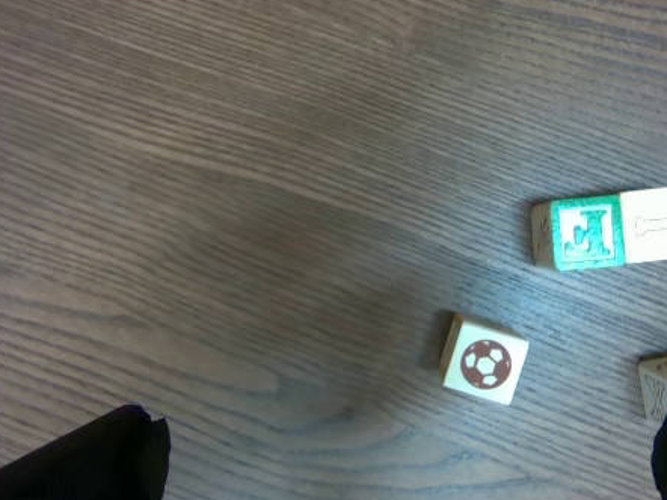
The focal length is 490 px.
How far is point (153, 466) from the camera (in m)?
0.099
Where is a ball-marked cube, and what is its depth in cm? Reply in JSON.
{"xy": [483, 358], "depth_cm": 21.1}
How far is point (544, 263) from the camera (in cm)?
22.5
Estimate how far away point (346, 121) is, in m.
0.240
